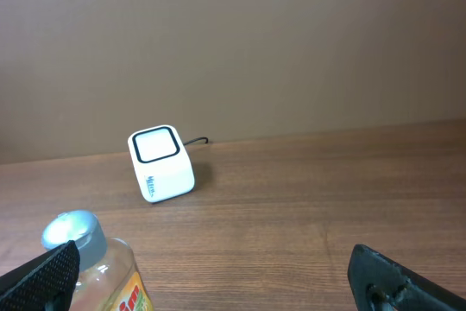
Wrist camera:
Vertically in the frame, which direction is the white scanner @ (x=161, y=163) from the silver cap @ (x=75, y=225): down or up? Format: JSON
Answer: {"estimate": "up"}
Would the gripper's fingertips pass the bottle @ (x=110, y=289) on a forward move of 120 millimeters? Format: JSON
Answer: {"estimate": true}
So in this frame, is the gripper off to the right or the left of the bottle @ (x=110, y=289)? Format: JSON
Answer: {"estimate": "right"}
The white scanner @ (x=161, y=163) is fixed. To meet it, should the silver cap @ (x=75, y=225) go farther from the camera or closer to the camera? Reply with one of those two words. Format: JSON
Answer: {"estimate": "farther"}
